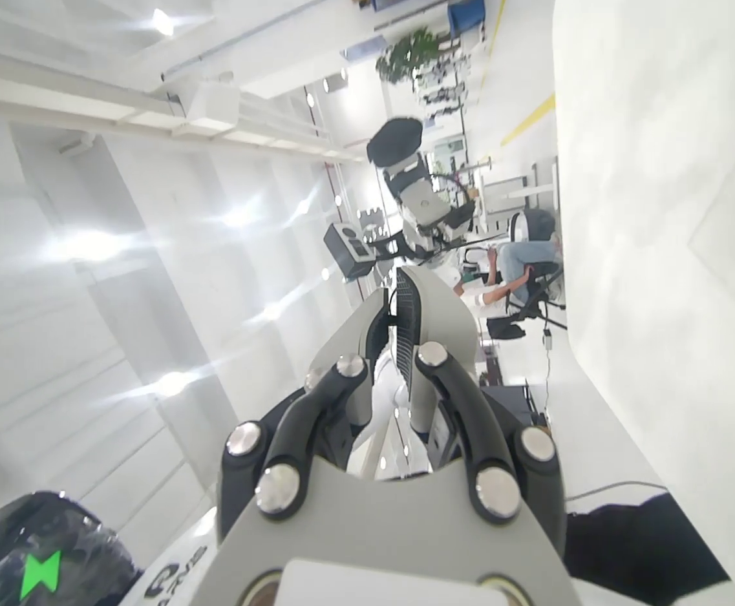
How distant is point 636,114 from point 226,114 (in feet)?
18.058

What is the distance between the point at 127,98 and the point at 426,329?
5623 millimetres

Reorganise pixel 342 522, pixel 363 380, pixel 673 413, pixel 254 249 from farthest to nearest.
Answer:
pixel 254 249 > pixel 673 413 > pixel 363 380 > pixel 342 522

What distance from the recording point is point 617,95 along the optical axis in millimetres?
265

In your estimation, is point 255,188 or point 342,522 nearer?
point 342,522

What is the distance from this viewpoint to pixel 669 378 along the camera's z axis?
247 mm

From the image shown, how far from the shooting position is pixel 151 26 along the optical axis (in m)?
4.093

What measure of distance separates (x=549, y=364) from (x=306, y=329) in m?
4.691

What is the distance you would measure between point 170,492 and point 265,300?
317.5 centimetres

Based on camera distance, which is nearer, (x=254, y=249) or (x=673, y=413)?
(x=673, y=413)

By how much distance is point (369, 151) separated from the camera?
28.7cm

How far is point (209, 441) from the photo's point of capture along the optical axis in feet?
16.606

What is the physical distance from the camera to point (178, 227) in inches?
191.76

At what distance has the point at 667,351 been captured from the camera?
245 millimetres

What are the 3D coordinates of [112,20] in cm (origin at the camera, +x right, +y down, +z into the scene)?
(-331.2, -369.6, 380.0)

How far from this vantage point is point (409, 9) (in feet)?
12.960

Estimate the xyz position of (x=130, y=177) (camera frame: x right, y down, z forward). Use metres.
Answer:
(-3.451, -1.863, 4.442)

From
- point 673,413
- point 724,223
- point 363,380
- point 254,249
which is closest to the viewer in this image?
point 363,380

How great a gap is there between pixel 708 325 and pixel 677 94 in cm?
17.7

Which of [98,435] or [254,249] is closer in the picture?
[98,435]

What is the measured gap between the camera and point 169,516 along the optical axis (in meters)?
4.469

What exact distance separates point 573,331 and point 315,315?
6.385 m

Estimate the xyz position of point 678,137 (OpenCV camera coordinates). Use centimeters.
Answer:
(24.2, -12.9, 19.6)
